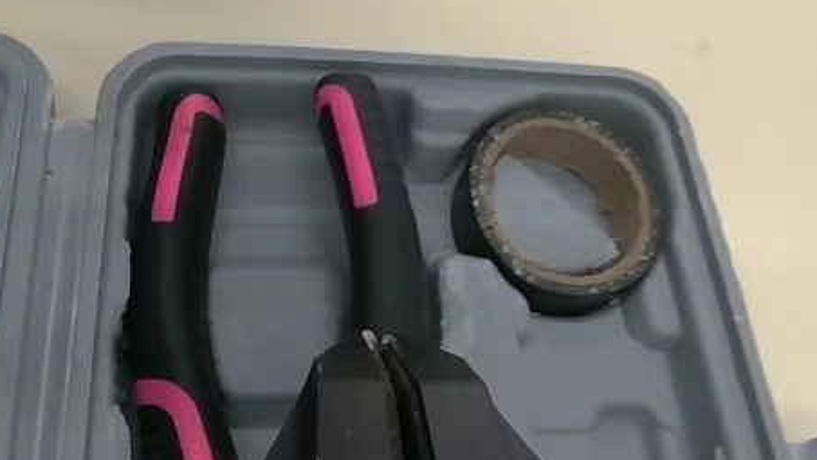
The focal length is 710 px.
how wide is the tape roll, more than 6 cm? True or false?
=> False
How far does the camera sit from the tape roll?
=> 14.8 cm
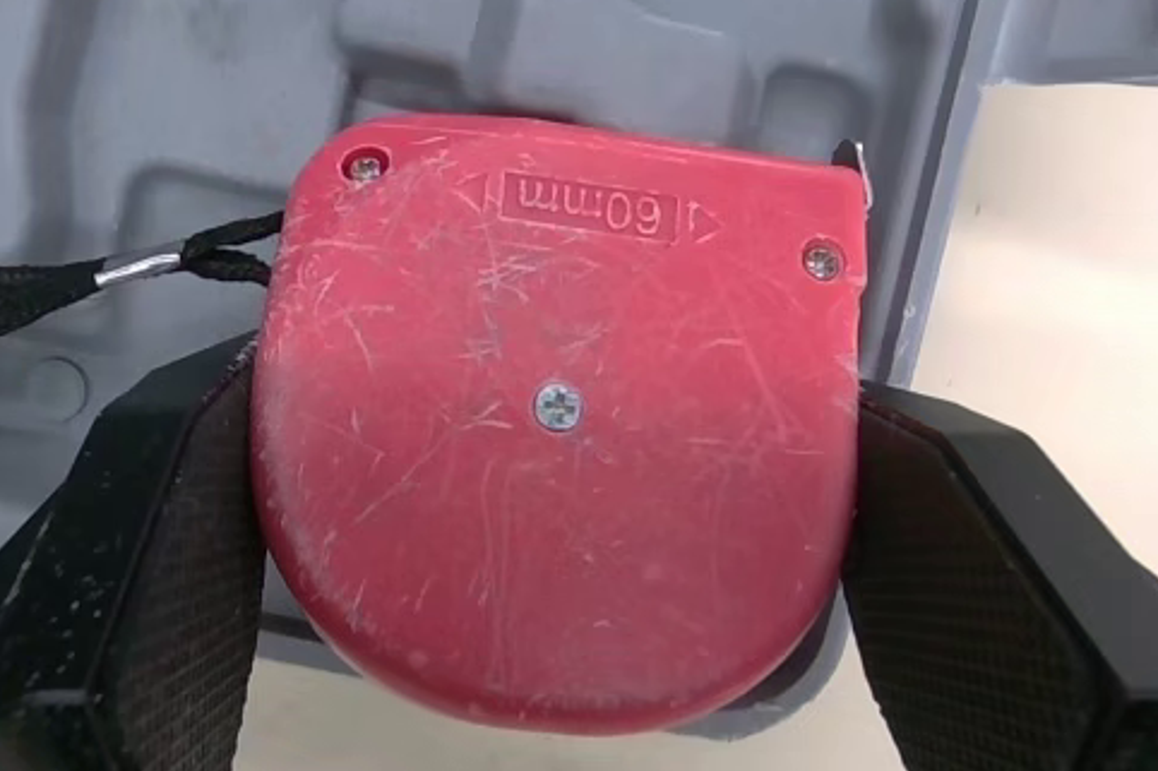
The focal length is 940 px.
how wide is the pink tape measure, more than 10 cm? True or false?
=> False
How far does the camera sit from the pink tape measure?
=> 8.6 cm
